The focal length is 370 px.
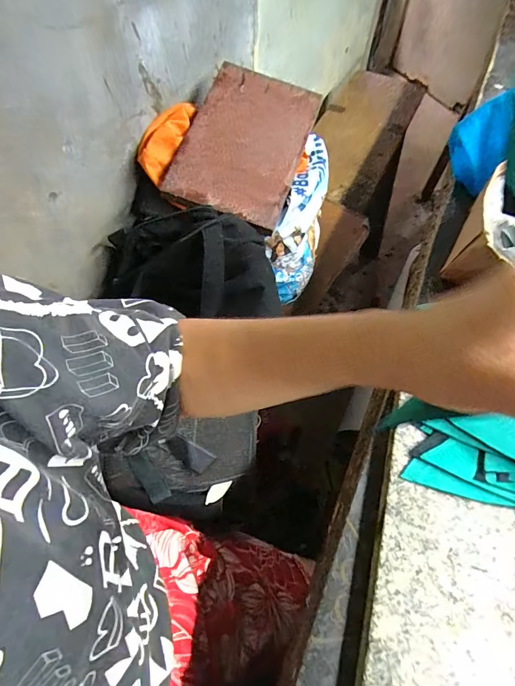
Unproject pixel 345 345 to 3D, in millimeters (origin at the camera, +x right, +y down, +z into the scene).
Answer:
(54, 2, 230)

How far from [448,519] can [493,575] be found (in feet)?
0.15

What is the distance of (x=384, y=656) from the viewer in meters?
0.26

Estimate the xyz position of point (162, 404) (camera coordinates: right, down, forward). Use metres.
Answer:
(-0.074, 0.048, 0.289)

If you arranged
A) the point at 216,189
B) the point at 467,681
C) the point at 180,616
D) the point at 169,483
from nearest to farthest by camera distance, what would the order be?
1. the point at 467,681
2. the point at 180,616
3. the point at 169,483
4. the point at 216,189

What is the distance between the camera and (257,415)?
508mm

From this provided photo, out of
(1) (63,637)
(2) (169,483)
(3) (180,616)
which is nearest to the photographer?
(1) (63,637)

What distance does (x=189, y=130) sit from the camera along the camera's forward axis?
581 mm

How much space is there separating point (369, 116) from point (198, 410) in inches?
46.60

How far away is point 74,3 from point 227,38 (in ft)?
1.49

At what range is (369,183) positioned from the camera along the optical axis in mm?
956

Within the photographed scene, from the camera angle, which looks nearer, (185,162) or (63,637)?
(63,637)

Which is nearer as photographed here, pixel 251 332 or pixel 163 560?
pixel 251 332

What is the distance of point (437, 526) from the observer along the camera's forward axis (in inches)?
11.93

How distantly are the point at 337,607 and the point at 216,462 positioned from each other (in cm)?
23.5

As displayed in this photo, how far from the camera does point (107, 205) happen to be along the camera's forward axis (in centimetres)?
58.2

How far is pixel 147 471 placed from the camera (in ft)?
1.59

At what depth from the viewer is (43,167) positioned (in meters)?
0.46

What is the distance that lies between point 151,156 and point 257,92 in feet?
0.69

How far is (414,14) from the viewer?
1962 millimetres

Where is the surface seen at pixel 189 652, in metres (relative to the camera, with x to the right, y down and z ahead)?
(-0.065, 0.297, 0.356)

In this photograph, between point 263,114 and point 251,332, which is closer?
point 251,332

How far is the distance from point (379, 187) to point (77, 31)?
0.76 metres
